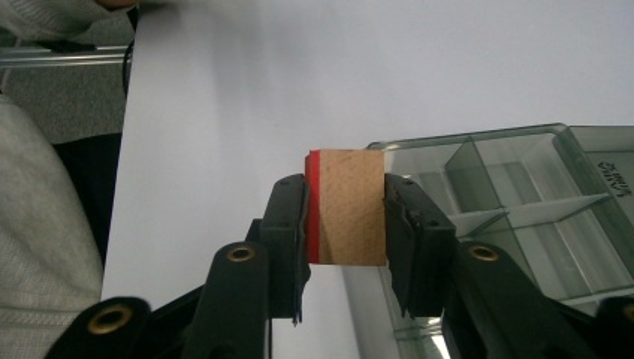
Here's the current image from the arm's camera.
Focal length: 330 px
The estimated length of the wooden block at (344, 171) is 2.9 cm.
From the image, the width of the wooden block at (344, 171) is estimated at 1.9 cm.
